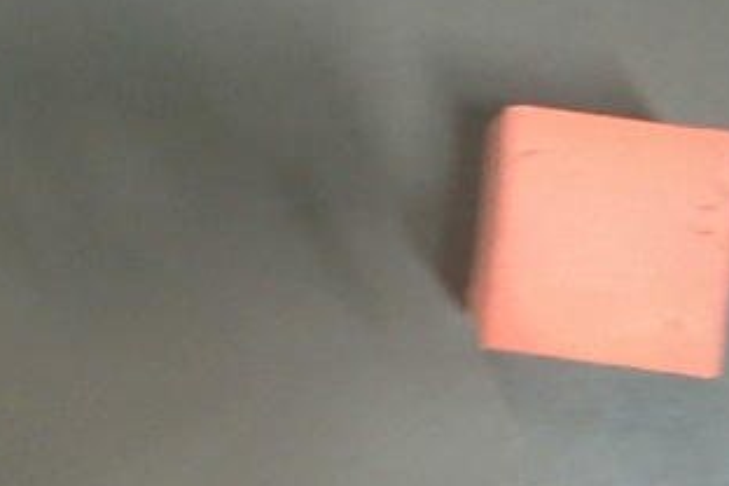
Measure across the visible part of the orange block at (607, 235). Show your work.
Real span ~ 6.0 cm
Edges: (591, 359), (623, 121)
Span in pixels = sqrt((623 - 591)**2 + (359 - 121)**2) = 240 px
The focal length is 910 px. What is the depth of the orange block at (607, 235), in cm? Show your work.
Distance from the camera = focal length * real span / span in pixels = 910 * 6.0 / 240 = 22.8 cm
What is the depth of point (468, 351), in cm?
28.7
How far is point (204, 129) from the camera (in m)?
0.288
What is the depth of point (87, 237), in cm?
29.2
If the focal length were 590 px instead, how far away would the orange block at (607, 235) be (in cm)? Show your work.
Distance from the camera = focal length * real span / span in pixels = 590 * 6.0 / 240 = 14.8 cm
